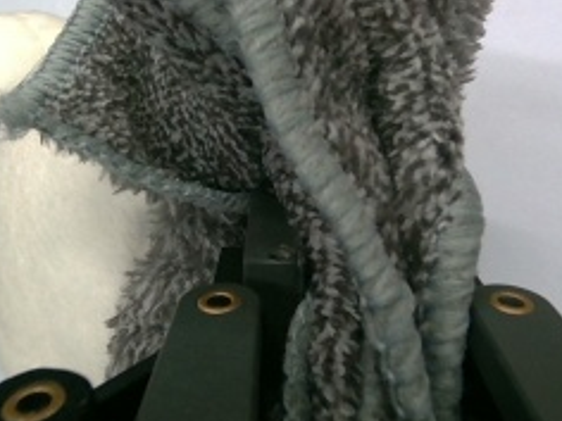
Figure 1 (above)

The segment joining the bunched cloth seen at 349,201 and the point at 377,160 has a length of 1 centimetre.
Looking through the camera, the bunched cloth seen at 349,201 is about 7 centimetres away.
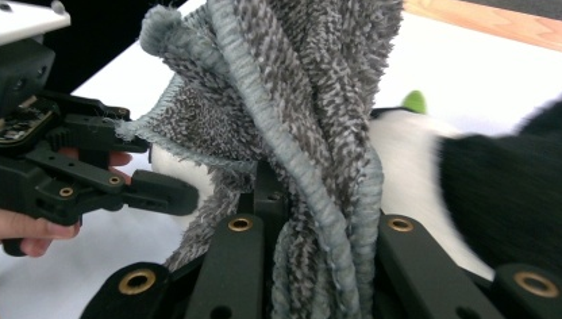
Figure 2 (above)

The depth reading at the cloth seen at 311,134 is 8 centimetres.
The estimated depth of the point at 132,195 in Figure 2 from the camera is 16 centimetres.
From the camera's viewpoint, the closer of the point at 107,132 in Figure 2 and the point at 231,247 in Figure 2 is the point at 231,247 in Figure 2.
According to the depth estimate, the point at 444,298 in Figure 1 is 7 centimetres from the camera.
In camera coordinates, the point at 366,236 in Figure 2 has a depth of 7 centimetres.
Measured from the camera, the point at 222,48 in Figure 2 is 7 centimetres away.
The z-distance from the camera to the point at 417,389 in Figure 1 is 7 centimetres.
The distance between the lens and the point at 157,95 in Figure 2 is 37 centimetres.
